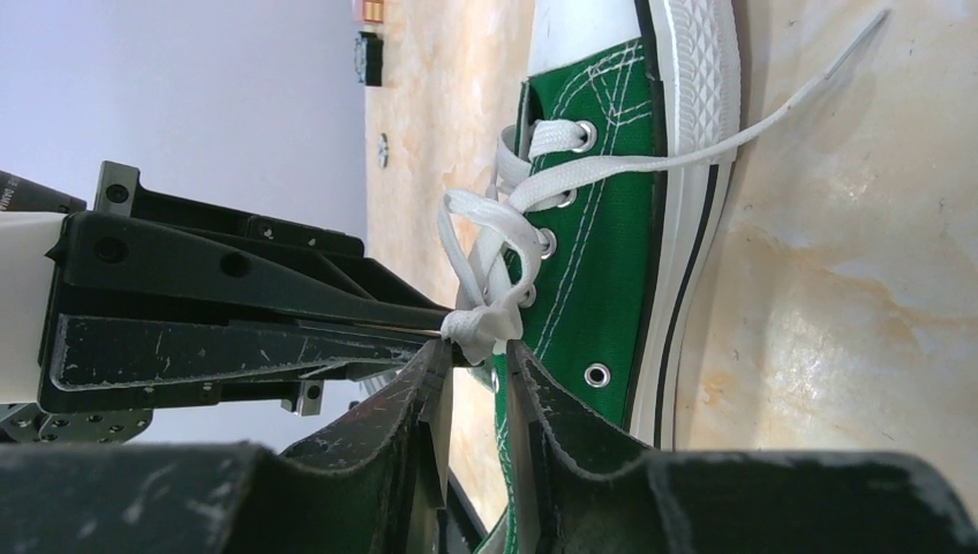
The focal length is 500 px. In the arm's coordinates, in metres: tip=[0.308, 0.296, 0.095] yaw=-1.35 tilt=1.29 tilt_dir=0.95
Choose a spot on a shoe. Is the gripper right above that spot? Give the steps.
Shoe: pixel (579, 270)
Where the gripper would land: (573, 340)
Gap right in the picture ≈ 0.006 m
Gap up in the picture ≈ 0.023 m
Picture right, in the arm's axes = (cos(yaw), sin(yaw)) = (cos(-1.35), sin(-1.35)) = (0.219, -0.976)
Picture up, in the arm's axes = (-sin(yaw), cos(yaw)) = (0.976, 0.219)
Move = gap right × picture right + gap up × picture up = 0.006 × (0.219, -0.976) + 0.023 × (0.976, 0.219) = (0.024, -0.001) m
Target = tip + move = (0.308, 0.296) + (0.024, -0.001) = (0.332, 0.295) m
Length of the move = √(0.024² + (-0.001)²) = 0.024 m
Lined up (within 0.02 m)? 0.024 ≥ 0.02, so no
